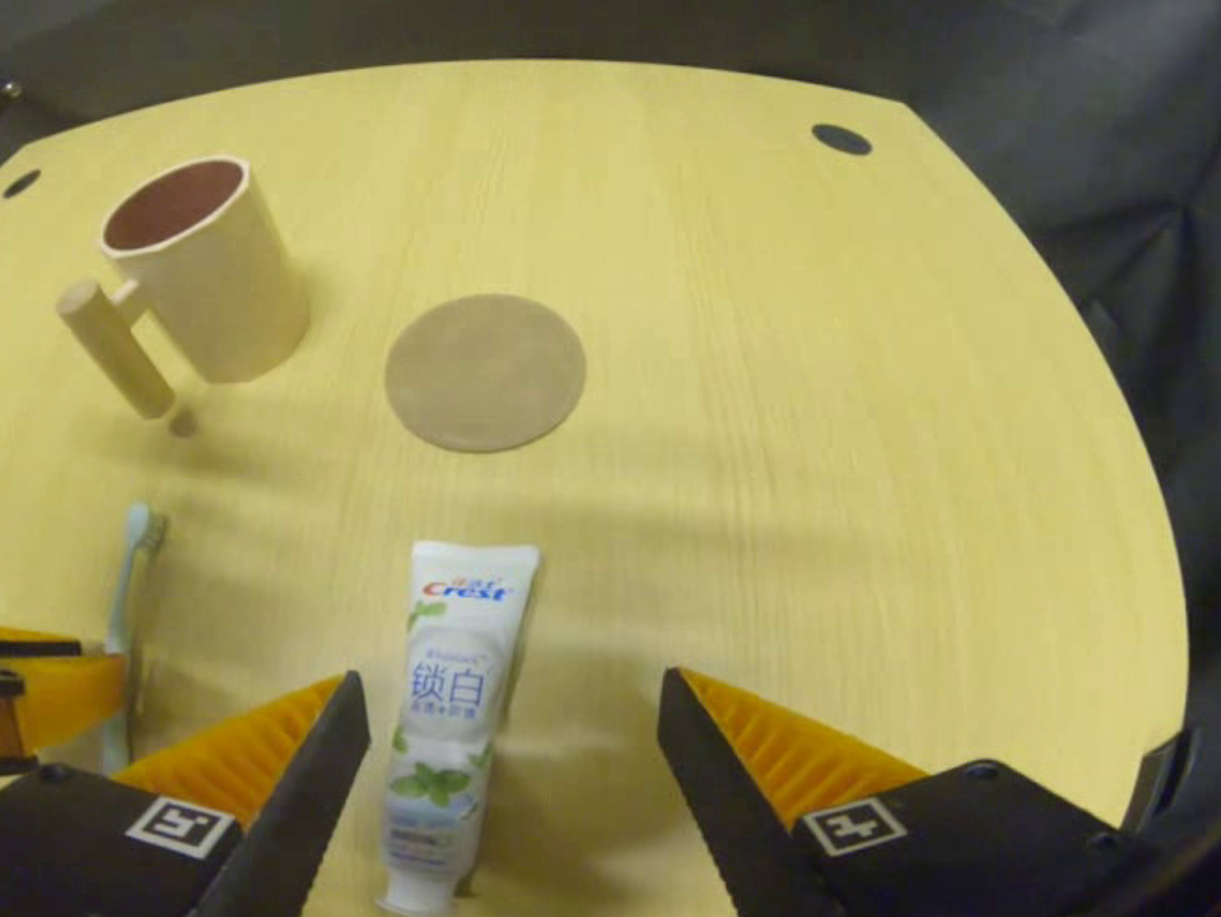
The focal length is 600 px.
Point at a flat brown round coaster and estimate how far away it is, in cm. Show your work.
Position in the image: (484, 374)
Opposite edges: (385, 373), (585, 373)
Size in pixels = 585 - 385 = 200 px
Real size ≈ 8.6 cm
Depth = focal length · real size / size in pixels = 600 · 8.6 / 200 = 25.8 cm
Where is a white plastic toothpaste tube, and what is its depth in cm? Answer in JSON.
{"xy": [450, 712], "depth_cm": 14.7}
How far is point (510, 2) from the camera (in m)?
0.45
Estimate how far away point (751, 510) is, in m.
0.21
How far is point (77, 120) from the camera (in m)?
0.52
